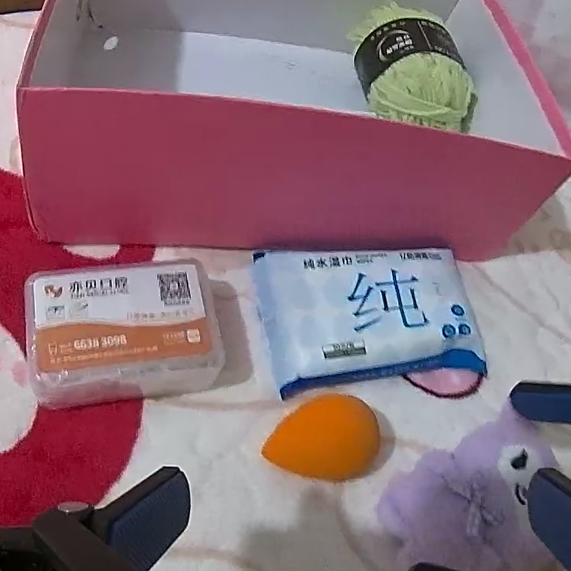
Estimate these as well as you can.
Say the green yarn ball is blown rightward. Does it drift toward the edge or the middle of the image? the edge
With sorted(objs, key=lambda o: o.x), would the pink box @ (194, 103) appear before or after a detection at the image's centre column? before
Which side edge, right or left, could the pink box @ (194, 103) reach with the shorter sideways trip? left
Rotate the picture 90 degrees anticlockwise: which edge, top or bottom, is the green yarn ball now closer to? top
